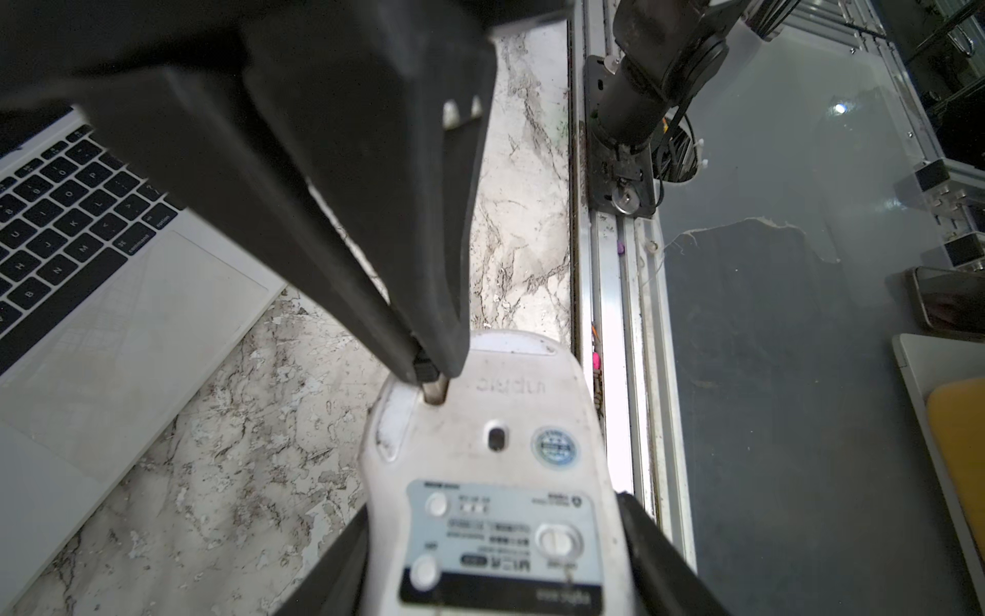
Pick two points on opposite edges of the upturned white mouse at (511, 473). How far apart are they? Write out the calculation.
Real span ≈ 6.0 cm
Opposite edges: (360, 473), (608, 473)
Span in the image = 608 − 360 = 248 px
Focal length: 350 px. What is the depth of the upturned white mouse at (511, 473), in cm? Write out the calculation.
Depth = focal length × real span ÷ span in the image = 350 × 6.0 ÷ 248 = 8.5 cm
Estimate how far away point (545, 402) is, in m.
0.098
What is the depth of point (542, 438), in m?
0.091
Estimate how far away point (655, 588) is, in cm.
6.9
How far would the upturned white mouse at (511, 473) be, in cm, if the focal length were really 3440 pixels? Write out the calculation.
Depth = focal length × real span ÷ span in the image = 3440 × 6.0 ÷ 248 = 83.2 cm
